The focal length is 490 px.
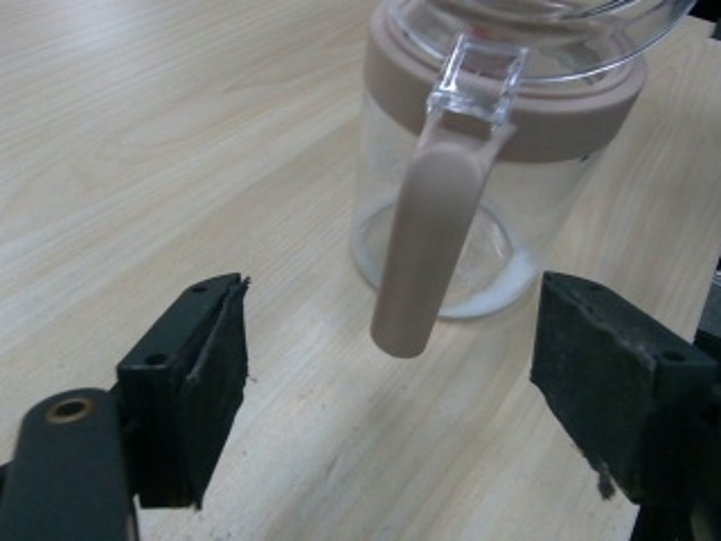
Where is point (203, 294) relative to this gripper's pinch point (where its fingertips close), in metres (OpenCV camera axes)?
(-0.037, -0.003, -0.024)

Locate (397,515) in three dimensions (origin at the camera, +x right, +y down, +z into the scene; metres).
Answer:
(0.011, 0.071, 0.142)

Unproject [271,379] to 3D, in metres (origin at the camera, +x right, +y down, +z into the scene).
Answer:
(-0.030, 0.037, 0.165)

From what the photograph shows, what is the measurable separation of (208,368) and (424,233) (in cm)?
6.2

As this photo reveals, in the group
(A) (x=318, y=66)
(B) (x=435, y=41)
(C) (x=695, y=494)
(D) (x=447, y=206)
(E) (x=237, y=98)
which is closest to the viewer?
(C) (x=695, y=494)

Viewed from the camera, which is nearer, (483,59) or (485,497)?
(483,59)

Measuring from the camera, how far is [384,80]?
0.134 metres

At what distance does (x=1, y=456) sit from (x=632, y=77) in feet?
0.673

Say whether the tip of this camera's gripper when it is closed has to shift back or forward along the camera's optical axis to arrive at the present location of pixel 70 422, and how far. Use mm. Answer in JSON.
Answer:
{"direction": "back", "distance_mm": 49}

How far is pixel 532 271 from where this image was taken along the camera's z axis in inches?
7.37

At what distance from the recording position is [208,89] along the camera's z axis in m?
0.276

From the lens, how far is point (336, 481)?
14.7 centimetres

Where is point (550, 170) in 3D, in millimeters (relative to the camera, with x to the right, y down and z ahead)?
(53, -28, 136)

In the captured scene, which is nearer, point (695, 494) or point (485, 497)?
point (695, 494)

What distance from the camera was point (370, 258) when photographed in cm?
18.8

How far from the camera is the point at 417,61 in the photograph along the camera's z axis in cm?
12.6

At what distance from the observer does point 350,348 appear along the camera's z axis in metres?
0.177

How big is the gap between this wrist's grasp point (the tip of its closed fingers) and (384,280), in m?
0.022

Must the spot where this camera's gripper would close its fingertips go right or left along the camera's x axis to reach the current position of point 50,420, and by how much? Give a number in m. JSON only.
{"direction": "left", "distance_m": 0.050}

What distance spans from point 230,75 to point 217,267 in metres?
0.149

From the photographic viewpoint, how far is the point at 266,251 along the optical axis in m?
0.202

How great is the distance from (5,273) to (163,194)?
0.222 ft

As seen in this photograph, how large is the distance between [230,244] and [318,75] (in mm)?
147

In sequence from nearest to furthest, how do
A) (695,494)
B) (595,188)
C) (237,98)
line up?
(695,494) → (595,188) → (237,98)

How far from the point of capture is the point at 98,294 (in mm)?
180

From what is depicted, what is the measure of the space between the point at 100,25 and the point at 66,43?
30 millimetres

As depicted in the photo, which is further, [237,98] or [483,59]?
[237,98]
